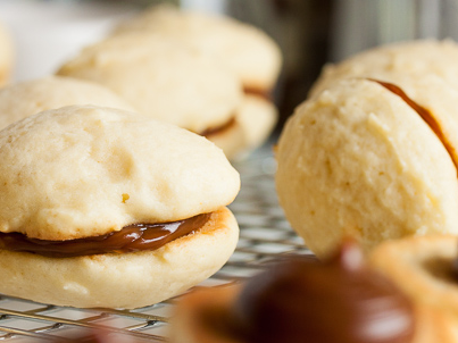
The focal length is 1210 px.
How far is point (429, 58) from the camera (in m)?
0.32
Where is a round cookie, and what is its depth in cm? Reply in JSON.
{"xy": [96, 201], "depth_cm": 23.7}
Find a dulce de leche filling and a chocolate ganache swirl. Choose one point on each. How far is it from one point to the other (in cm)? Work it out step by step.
Dulce de leche filling: pixel (102, 241), depth: about 24.0 cm
Chocolate ganache swirl: pixel (325, 310), depth: about 18.5 cm
Offset in the image plane: about 4.1 cm
Depth offset = 24.0 - 18.5 = 5.5 cm
Total distance = sqrt(offset in the image plane^2 + depth offset^2) = sqrt(4.1^2 + 5.5^2) = 6.9 cm
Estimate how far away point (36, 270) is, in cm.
24.2
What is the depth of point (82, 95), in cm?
28.9
